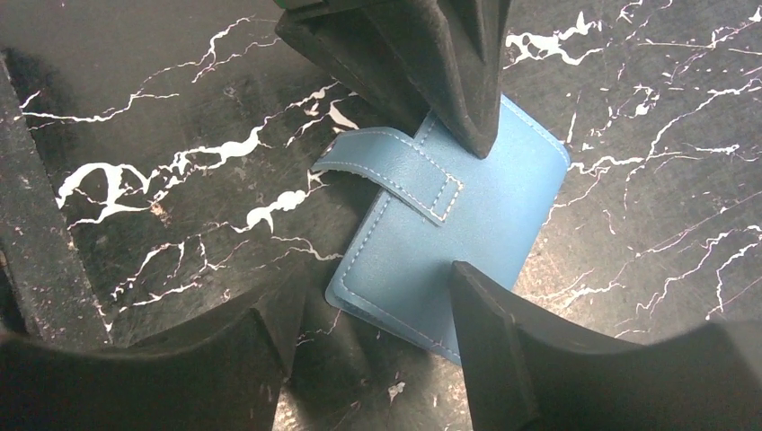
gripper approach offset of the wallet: 0.020m
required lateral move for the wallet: Right
